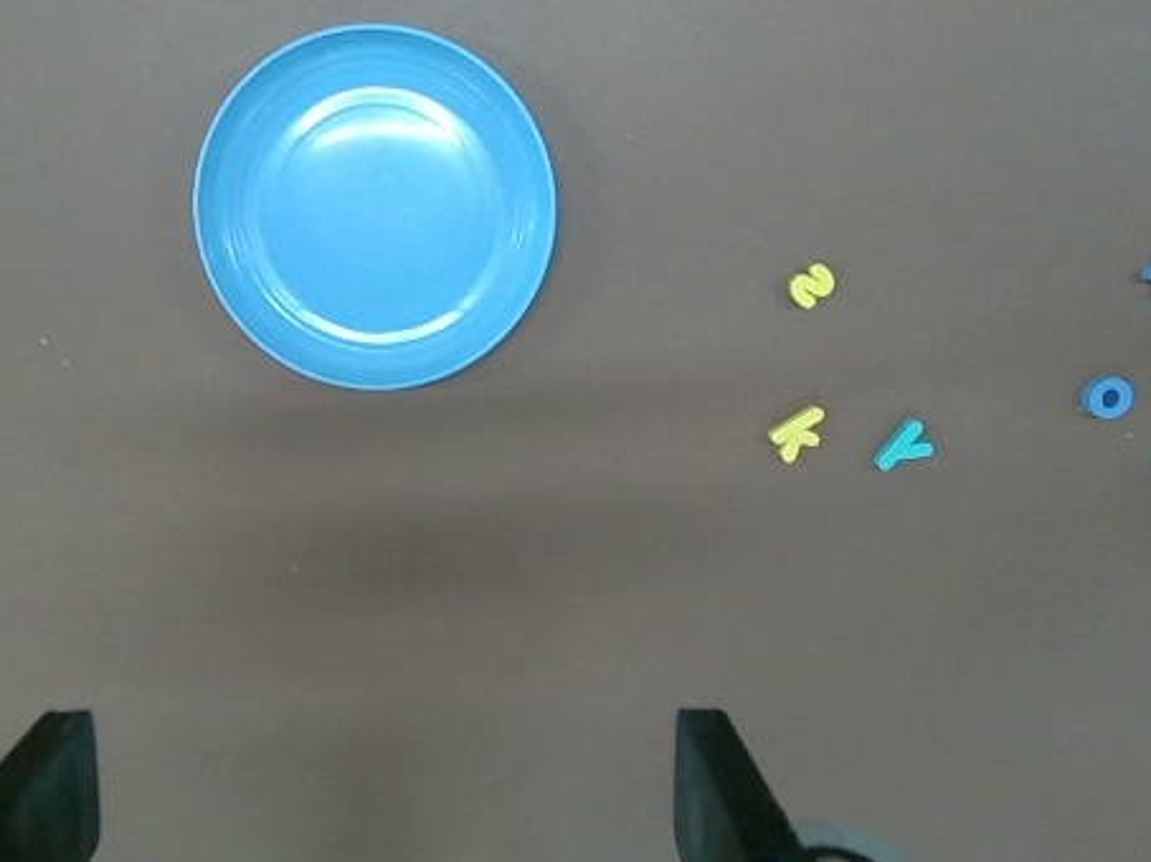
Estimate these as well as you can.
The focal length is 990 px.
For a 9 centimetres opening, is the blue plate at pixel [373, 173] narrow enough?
no
